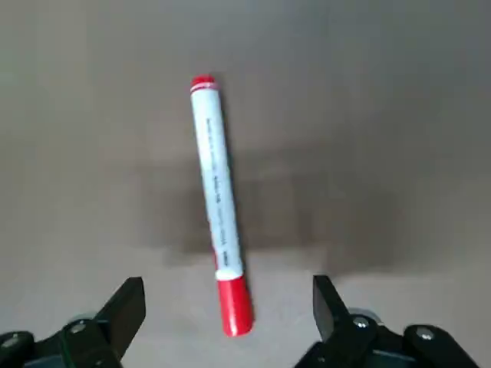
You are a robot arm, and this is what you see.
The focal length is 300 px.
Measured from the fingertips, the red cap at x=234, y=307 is 10 millimetres away.
